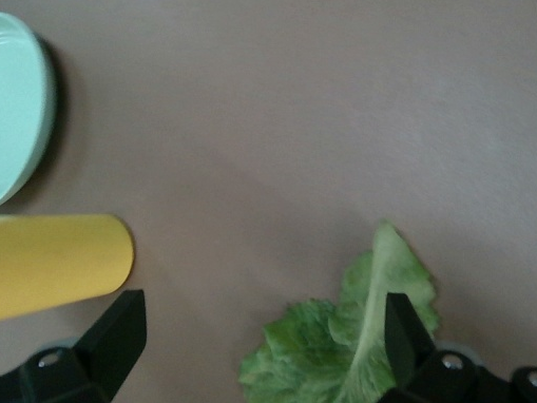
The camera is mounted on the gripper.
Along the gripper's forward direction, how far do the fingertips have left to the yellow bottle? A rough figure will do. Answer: Around 3 inches.
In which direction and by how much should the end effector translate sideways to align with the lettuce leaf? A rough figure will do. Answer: Right: 1 inch.
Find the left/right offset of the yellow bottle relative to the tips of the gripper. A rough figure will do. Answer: Left: 6 inches.
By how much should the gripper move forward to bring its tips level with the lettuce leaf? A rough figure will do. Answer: Around 3 inches.
